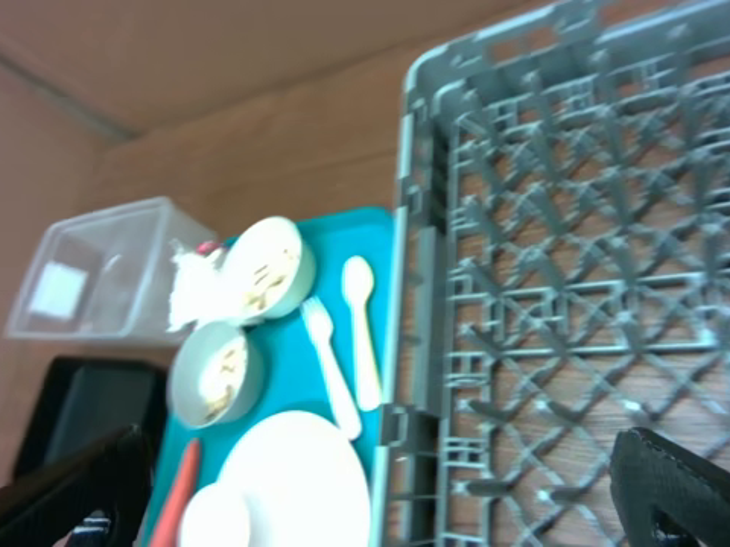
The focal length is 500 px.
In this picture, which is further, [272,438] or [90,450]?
[272,438]

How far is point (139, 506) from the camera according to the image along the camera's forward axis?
0.093 meters

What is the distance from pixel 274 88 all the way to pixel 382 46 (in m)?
0.204

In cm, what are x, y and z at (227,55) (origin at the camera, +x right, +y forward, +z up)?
(-20.3, 73.2, 32.3)

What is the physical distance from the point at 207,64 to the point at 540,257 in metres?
0.614

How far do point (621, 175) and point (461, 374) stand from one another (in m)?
0.212

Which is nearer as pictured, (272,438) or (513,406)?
(513,406)

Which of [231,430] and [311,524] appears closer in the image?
[311,524]

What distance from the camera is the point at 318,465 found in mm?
473

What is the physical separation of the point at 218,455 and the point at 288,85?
53.4 centimetres

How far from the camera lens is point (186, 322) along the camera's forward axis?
60.1 cm

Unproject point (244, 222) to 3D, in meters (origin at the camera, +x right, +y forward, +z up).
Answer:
(-0.167, 0.689, 0.071)

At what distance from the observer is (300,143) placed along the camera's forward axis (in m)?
0.689

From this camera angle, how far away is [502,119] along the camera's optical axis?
483mm

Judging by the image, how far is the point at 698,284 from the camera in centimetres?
34.7

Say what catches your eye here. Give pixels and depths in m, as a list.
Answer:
- black tray (90,403): 0.727 m

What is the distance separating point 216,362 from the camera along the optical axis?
60.0 cm

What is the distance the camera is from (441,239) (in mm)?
452
